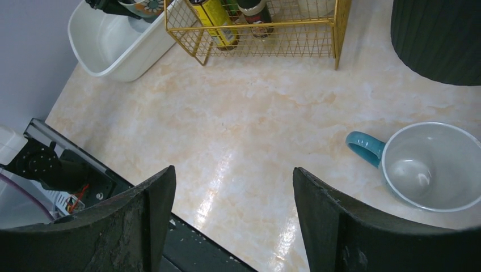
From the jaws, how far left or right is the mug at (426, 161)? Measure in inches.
Something like 9.1 in right.
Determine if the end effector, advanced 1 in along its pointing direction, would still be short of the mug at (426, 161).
yes
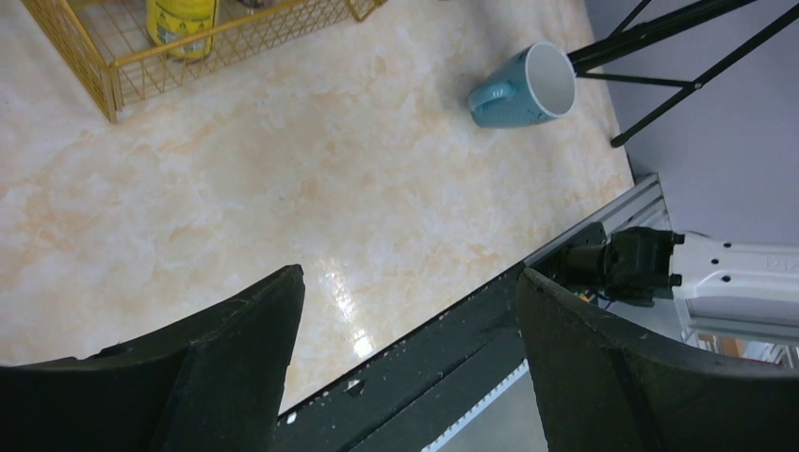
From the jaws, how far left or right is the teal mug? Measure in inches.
Something like 4.7 in right.
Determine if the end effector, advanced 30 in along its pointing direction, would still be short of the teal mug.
no
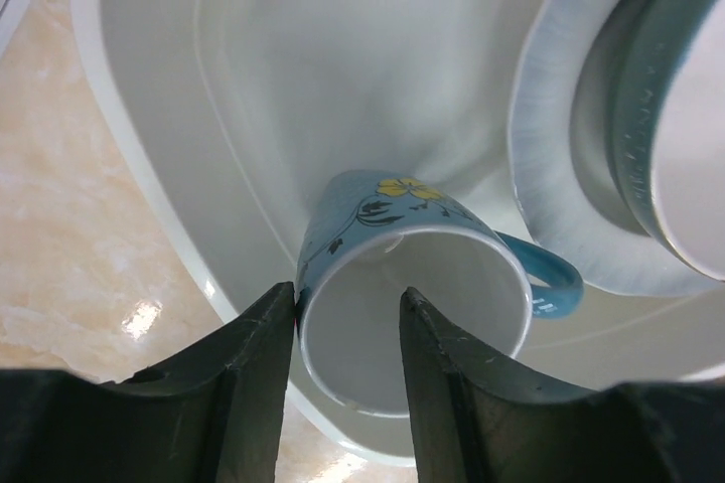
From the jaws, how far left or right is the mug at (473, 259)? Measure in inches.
Something like 2.0 in right.
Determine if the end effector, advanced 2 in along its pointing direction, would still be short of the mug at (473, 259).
no
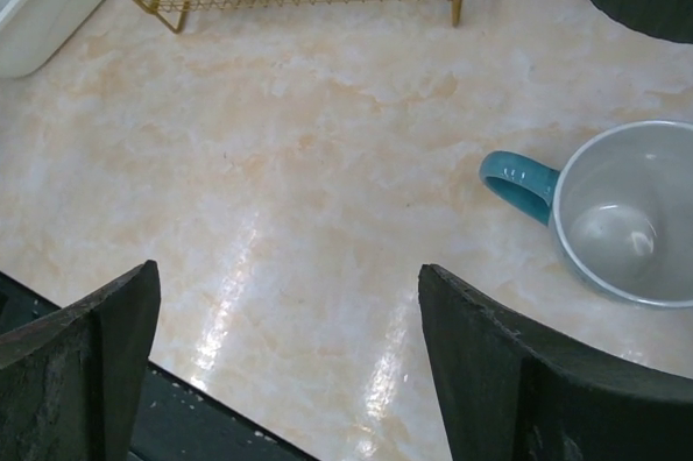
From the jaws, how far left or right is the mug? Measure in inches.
Something like 8.2 in right.
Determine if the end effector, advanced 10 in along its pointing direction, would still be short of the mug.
no
